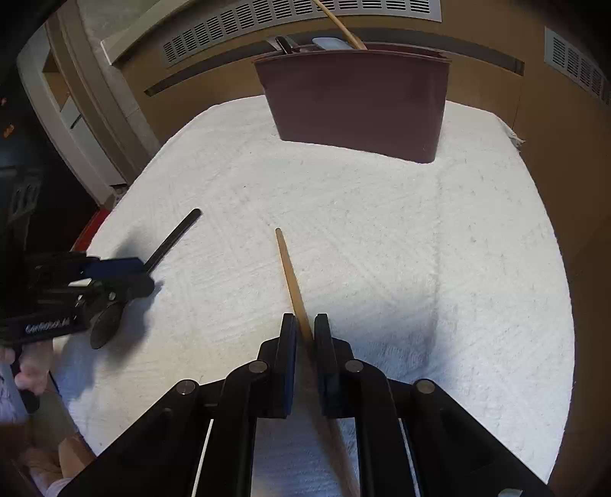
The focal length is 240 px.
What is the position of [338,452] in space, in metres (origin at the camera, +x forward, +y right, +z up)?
(0.087, 0.017, -0.096)

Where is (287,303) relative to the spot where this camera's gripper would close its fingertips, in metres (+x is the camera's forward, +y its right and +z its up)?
(0.010, -0.011, 0.010)

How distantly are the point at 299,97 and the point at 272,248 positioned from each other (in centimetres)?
15.1

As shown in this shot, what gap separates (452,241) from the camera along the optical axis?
0.454ft

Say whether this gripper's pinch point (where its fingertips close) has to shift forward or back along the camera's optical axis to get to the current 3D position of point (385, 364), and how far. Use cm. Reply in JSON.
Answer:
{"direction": "back", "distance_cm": 2.0}

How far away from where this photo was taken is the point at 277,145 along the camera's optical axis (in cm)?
24.4

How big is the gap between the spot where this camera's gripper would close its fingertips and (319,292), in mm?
21

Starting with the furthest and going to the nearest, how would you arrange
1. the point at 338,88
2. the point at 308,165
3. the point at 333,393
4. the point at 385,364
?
the point at 308,165, the point at 338,88, the point at 385,364, the point at 333,393

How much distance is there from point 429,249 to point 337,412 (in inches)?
4.59

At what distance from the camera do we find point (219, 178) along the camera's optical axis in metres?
0.23

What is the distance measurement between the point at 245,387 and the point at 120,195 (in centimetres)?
189.7

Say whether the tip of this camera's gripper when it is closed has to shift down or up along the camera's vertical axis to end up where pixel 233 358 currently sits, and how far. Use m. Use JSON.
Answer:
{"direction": "down", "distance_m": 0.022}

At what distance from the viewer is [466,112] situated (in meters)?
0.24

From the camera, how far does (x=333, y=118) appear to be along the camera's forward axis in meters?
0.19

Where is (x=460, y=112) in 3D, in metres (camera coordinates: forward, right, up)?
(0.245, 0.237, 0.223)

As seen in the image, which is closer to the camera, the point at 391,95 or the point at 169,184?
the point at 391,95

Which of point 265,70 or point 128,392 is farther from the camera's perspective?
point 265,70

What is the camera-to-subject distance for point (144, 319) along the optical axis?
5.98 inches

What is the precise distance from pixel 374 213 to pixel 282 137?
155mm

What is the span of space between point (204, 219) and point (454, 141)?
0.28 meters

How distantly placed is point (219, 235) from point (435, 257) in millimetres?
162

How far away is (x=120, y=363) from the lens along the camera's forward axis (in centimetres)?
13.3

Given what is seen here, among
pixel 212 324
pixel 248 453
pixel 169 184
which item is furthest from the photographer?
pixel 169 184

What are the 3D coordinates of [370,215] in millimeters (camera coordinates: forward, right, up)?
(164, 48, 32)

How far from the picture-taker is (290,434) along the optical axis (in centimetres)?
9.7

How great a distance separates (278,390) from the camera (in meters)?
0.07

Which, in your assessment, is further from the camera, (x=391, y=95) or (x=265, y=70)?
(x=265, y=70)
